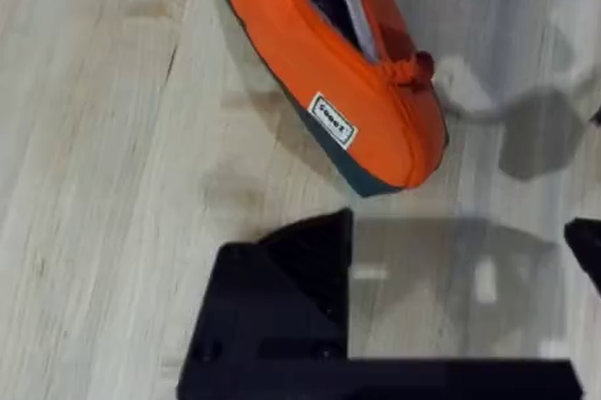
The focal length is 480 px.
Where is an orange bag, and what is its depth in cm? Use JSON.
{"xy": [311, 3], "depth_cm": 27.0}
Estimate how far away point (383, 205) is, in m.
0.341
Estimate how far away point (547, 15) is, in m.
0.363
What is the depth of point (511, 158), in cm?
34.5
